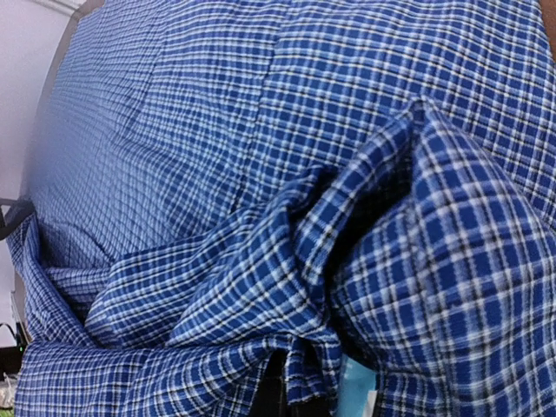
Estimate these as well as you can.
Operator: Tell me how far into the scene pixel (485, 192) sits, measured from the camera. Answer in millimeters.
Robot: 70mm
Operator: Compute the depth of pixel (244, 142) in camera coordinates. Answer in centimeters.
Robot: 16.2cm
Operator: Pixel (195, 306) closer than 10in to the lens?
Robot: Yes
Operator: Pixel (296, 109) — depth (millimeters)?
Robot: 147mm
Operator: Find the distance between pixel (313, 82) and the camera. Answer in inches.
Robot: 5.6in
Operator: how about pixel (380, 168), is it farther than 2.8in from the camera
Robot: Yes
